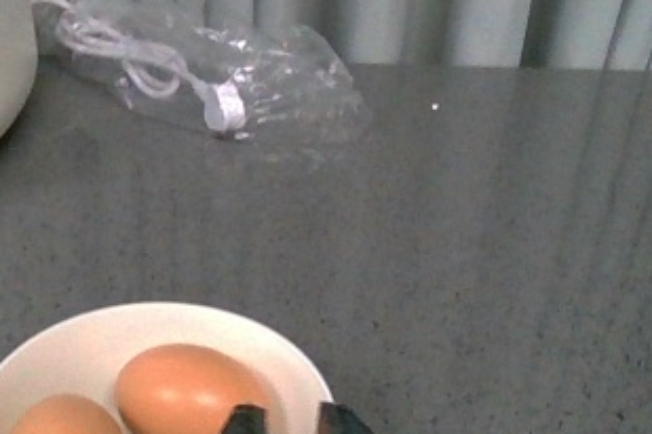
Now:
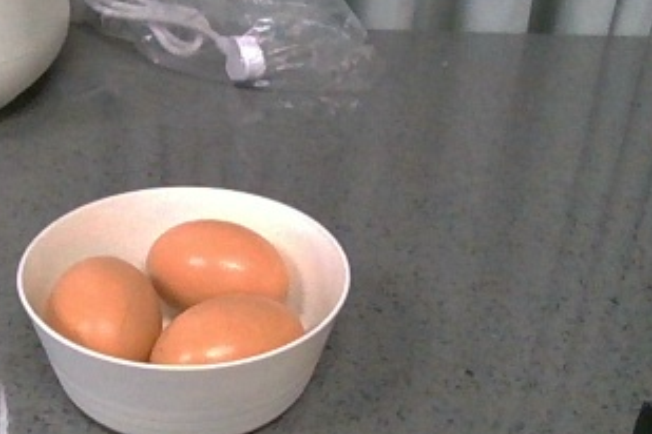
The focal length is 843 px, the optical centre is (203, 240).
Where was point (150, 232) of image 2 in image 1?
[117, 360]
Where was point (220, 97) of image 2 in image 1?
[198, 149]
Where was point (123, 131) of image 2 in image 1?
[94, 195]
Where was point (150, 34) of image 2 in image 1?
[124, 76]
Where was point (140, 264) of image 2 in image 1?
[105, 400]
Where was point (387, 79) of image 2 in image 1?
[374, 124]
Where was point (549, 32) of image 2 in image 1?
[543, 65]
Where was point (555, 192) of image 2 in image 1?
[554, 271]
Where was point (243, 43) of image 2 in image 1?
[223, 93]
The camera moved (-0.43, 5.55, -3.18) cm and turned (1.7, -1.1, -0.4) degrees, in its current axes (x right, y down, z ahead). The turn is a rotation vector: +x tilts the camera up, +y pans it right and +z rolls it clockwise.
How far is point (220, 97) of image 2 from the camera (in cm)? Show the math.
Match in image 1: (198, 149)
Lens distortion: small
With the camera's turn undone = (198, 149) rotated by (-1.7, 1.1, 0.4) degrees = (215, 174)
Parallax in y = 174 - 97 = 77 px
Pixels from centre = 174 - 240 = -66 px
Depth = (focal length × move down - pixels from centre × move ahead) / parallax = (843 × 5.55 - (-66) × (-3.18)) / 77 = (4678.65 - 209.88) / 77 = 4468.77 / 77 = 58.0 cm
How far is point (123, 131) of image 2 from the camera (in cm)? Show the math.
Match in image 1: (94, 195)
Lens distortion: small
With the camera's turn undone = (94, 195) rotated by (-1.7, 1.1, 0.4) degrees = (111, 219)
Parallax in y = 219 - 131 = 88 px
Pixels from centre = 219 - 240 = -21 px
Depth = (focal length × move down - pixels from centre × move ahead) / parallax = (843 × 5.55 - (-21) × (-3.18)) / 88 = (4678.65 - 66.78) / 88 = 4611.87 / 88 = 52.4 cm
